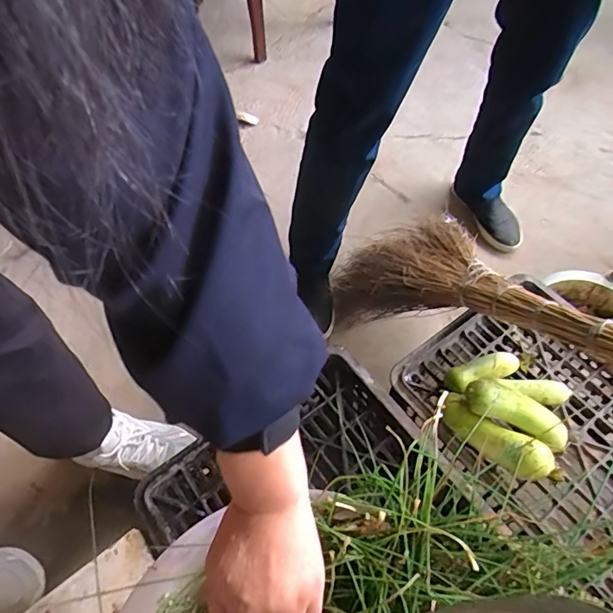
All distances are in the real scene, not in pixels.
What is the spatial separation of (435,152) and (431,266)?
497 millimetres

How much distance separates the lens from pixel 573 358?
0.718 m

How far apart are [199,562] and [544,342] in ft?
1.825

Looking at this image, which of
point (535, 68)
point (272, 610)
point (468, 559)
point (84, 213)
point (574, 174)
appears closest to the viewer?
point (84, 213)

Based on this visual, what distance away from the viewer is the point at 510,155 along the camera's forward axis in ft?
2.978

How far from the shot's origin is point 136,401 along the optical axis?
3.100 feet

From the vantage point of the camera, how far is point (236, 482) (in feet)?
1.157

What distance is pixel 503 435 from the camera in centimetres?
60.4

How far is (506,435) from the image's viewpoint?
23.74 inches

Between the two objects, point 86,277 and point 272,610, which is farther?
point 272,610

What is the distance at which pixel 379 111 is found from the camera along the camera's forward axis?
2.038ft

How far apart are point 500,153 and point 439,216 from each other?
0.162 meters

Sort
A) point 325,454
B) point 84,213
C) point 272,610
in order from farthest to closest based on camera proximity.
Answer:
point 325,454 → point 272,610 → point 84,213

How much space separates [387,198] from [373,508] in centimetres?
82.8

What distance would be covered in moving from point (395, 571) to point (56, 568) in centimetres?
65.1

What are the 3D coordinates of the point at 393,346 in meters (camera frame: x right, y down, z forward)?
(0.176, 0.081, 0.966)

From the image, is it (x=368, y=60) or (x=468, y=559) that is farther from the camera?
(x=368, y=60)

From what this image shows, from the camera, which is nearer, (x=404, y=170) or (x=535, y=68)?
(x=535, y=68)

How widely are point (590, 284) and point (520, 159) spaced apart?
410 millimetres

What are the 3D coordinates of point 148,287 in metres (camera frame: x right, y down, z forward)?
(-0.080, -0.010, 0.243)

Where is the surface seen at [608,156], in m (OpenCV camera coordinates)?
(0.726, -0.360, 1.149)

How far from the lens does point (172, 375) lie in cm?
27.0

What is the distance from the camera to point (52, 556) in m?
0.799
